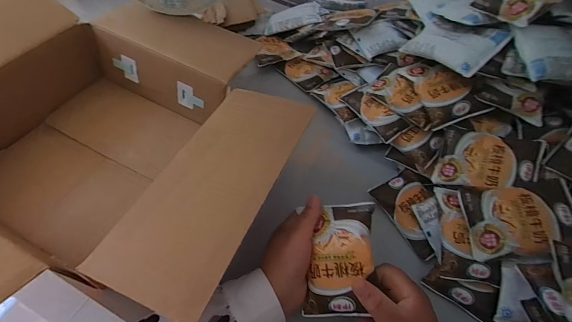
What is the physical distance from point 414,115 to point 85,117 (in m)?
0.548

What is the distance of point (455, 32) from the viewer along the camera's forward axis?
1.638 ft

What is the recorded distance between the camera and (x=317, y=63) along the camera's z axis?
68.2cm

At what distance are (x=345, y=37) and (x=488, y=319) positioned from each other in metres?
0.531

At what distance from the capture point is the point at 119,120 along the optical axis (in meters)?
0.545

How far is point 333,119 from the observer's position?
0.616 m

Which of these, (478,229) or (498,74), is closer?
(478,229)

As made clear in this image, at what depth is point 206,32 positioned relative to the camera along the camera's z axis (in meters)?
0.554

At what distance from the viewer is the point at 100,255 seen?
0.309 metres

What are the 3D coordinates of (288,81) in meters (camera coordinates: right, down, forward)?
(0.006, -0.169, 0.668)

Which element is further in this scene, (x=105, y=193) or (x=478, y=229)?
(x=105, y=193)

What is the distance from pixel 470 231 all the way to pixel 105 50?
2.097 feet

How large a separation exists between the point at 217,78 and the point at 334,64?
27.3 centimetres

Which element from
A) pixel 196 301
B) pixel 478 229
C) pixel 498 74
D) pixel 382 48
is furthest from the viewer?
pixel 382 48

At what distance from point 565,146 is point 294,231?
16.16 inches

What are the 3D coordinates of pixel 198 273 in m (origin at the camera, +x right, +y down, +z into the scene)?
(-0.082, 0.106, 0.295)

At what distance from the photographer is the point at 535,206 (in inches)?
16.03

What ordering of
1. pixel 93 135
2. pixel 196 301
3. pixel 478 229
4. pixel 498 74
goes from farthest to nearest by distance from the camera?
pixel 93 135 → pixel 498 74 → pixel 478 229 → pixel 196 301

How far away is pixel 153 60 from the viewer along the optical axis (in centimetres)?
51.1

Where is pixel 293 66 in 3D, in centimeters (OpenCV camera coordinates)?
(1.7, -20.3, 67.2)

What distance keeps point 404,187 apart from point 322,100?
230 mm

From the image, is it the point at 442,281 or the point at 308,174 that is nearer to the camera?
the point at 442,281

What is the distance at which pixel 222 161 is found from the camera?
1.259ft
